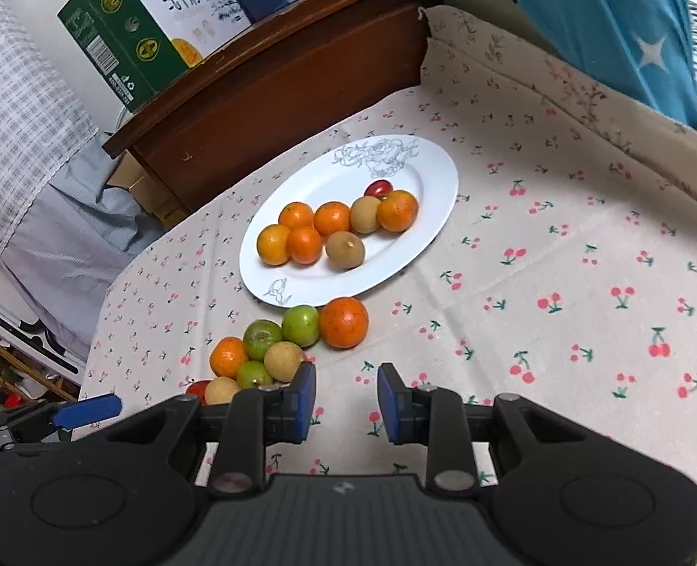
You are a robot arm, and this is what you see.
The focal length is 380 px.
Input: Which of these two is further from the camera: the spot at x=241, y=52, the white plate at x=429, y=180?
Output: spot at x=241, y=52
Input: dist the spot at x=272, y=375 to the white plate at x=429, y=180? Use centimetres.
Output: 19.0
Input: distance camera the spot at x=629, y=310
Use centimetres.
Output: 16.0
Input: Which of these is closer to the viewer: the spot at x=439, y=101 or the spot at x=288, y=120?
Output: spot at x=439, y=101
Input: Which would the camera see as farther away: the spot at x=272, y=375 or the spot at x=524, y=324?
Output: spot at x=272, y=375
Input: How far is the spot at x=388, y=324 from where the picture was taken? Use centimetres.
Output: 23.7
